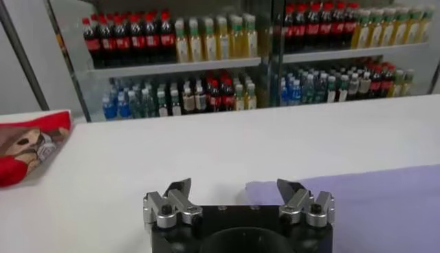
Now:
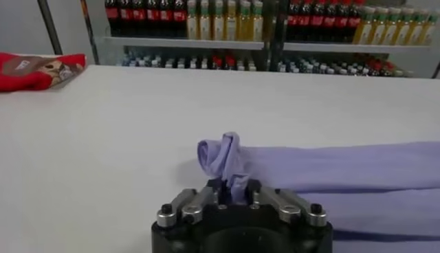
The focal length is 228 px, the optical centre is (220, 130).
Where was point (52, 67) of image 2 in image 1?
[27, 141]
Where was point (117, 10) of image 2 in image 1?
[98, 41]
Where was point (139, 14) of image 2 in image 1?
[123, 43]
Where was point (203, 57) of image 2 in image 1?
[196, 79]
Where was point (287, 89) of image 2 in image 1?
[338, 135]
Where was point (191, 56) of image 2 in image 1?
[183, 78]
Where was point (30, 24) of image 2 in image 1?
[1, 62]
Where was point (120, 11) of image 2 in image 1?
[102, 41]
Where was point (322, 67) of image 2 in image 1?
[322, 75]
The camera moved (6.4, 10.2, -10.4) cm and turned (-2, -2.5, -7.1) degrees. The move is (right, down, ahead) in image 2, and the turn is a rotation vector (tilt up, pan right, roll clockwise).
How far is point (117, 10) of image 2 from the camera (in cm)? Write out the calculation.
Same point in image 1: (98, 41)
Lens distortion: small
Corrected for the turn = (98, 41) rotated by (2, 2.5, 7.1) degrees = (121, 20)
Disparity in y = 20 - 10 = 10 px
Pixels from centre = 20 - 130 = -110 px
Depth = (focal length * move down - pixels from centre * move ahead) / disparity = (228 * 10.2 - (-110) * (-10.4)) / 10 = (2325.6 - 1144) / 10 = 1181.6 / 10 = 118.2 cm
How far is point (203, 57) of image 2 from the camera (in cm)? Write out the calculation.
Same point in image 1: (196, 79)
Lens distortion: small
Corrected for the turn = (196, 79) rotated by (2, 2.5, 7.1) degrees = (213, 69)
Disparity in y = 69 - 57 = 12 px
Pixels from centre = 69 - 130 = -61 px
Depth = (focal length * move down - pixels from centre * move ahead) / disparity = (228 * 10.2 - (-61) * (-10.4)) / 12 = (2325.6 - 634.4) / 12 = 1691.2 / 12 = 140.9 cm
